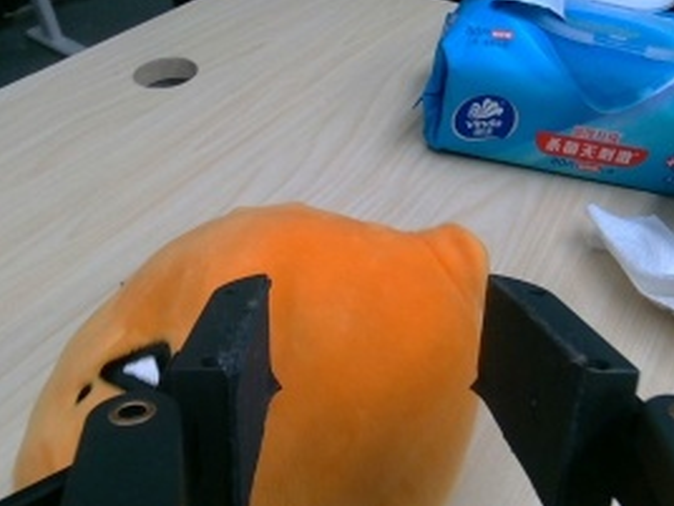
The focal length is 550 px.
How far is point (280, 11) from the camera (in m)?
0.497
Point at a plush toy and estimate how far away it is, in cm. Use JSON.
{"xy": [375, 285], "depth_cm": 14.9}
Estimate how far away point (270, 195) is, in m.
0.325
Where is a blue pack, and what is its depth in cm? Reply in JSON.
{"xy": [594, 91], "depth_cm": 29.4}
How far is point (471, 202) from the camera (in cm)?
31.9
